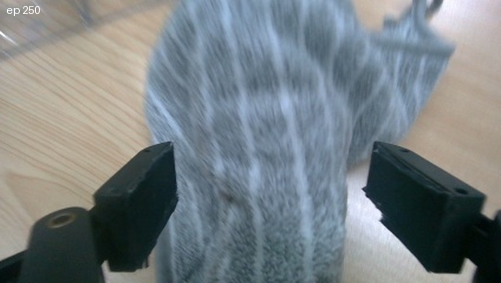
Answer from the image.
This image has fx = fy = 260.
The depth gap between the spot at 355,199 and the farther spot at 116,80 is 3.7 centimeters.
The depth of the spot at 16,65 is 18.4 centimeters.
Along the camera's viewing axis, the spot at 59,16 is 20.0 centimeters out.
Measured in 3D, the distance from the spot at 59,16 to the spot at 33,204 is 14.6 centimeters.
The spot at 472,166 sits 14.2 centimeters from the camera.
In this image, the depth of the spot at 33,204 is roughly 14.7 centimeters.
